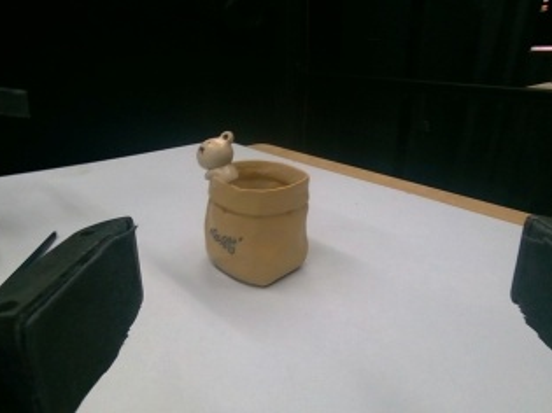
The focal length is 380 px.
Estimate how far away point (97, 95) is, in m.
1.020
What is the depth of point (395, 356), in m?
0.225
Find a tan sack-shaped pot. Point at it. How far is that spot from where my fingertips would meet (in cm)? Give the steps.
Where the fingertips would meet: pixel (320, 225), depth ~ 11.2 cm
Tan sack-shaped pot: pixel (258, 205), depth ~ 26.1 cm
Forward = object depth - fingertip depth = 26.1 - 11.2 = 14.9 cm
Right of the fingertips ~ -3.0 cm
Down from the fingertips ~ -0.4 cm
Distance = sqrt(forward**2 + right**2 + down**2) = sqrt(14.9**2 + (-3.0)**2 + (-0.4)**2) = 15.2 cm
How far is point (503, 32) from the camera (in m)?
1.745
